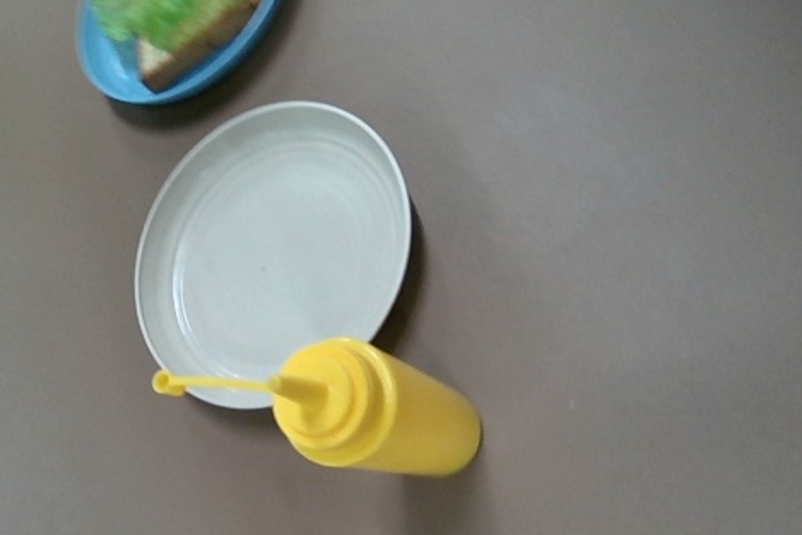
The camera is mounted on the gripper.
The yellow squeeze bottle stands 0.162 metres high.
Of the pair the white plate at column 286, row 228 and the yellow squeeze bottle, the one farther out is the white plate.
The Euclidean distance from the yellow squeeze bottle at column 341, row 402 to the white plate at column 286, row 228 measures 0.229 metres.
